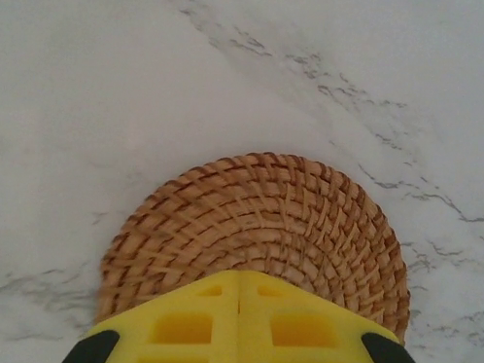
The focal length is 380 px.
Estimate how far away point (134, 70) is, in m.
0.12
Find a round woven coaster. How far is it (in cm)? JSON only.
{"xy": [283, 216], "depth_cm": 12.4}
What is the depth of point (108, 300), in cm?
11.1
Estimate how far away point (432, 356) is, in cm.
14.3
